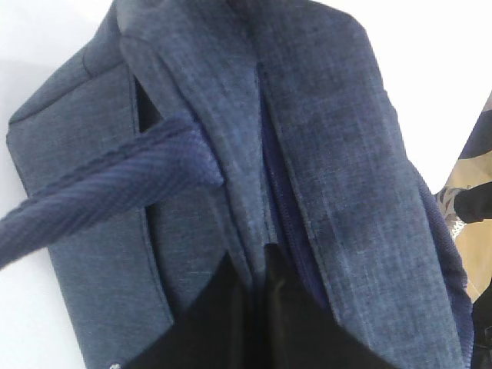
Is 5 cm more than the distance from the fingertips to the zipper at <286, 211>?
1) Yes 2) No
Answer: 1) Yes
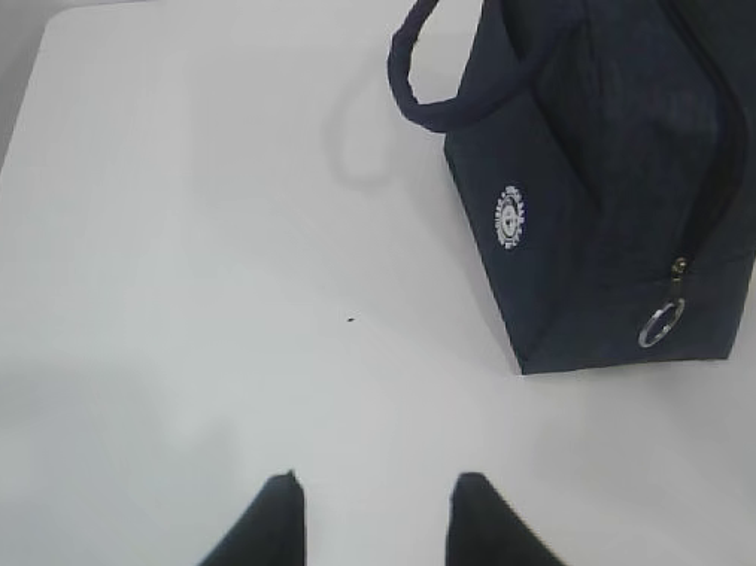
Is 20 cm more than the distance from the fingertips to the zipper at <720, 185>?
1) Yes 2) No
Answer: 2) No
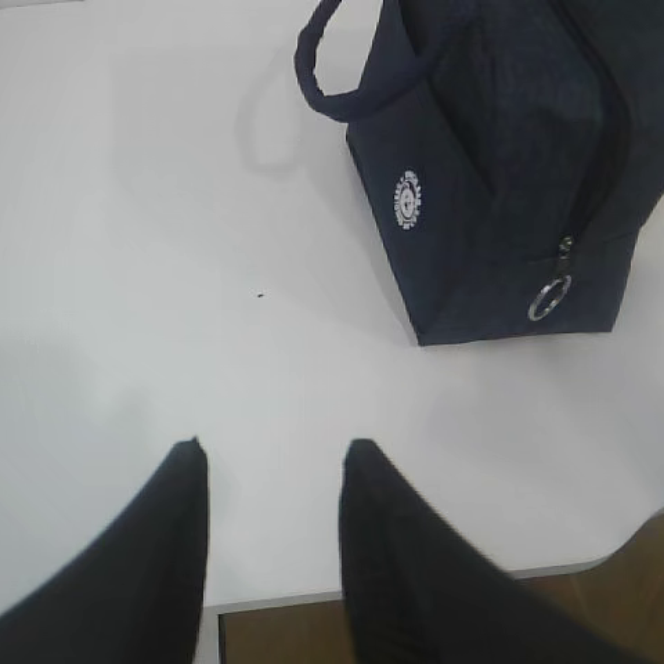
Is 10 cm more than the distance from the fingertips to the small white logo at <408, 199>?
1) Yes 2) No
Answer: 2) No
